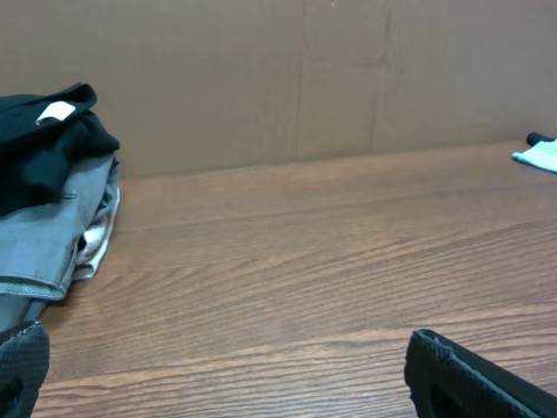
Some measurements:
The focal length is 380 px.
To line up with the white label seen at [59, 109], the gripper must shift left.
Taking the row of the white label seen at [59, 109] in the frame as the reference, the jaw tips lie below it.
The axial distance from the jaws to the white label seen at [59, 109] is 299 millimeters.
